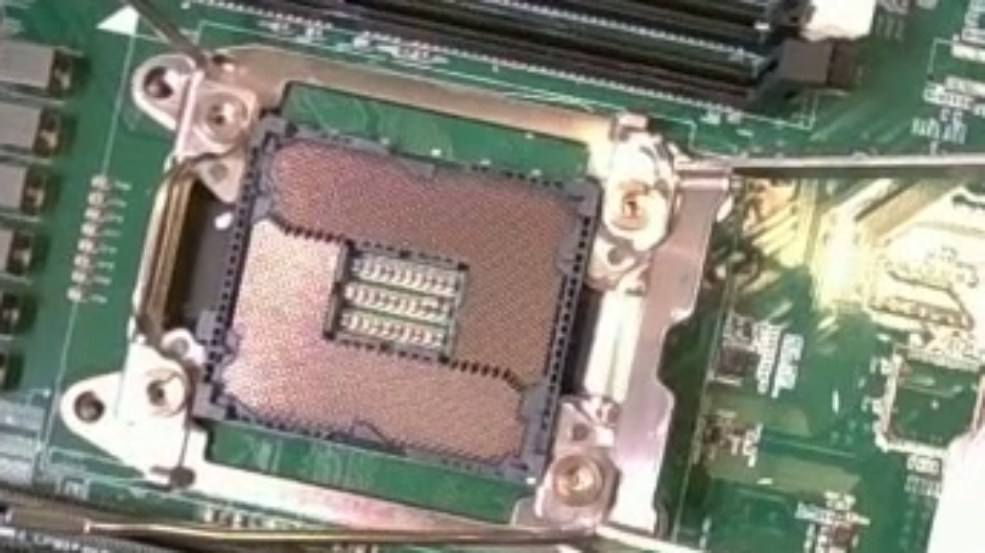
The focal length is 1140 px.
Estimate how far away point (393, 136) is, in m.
0.19
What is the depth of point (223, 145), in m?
0.19
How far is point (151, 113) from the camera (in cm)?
19.2
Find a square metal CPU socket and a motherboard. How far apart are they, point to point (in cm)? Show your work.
Square metal CPU socket: pixel (398, 300), depth ~ 19.2 cm
Motherboard: pixel (681, 257), depth ~ 18.1 cm
Gap in the image plane ~ 4.6 cm
Depth gap = 19.2 - 18.1 = 1.1 cm
Straight-line distance = sqrt(gap in the image plane**2 + depth gap**2) = sqrt(4.6**2 + 1.1**2) = 4.7 cm
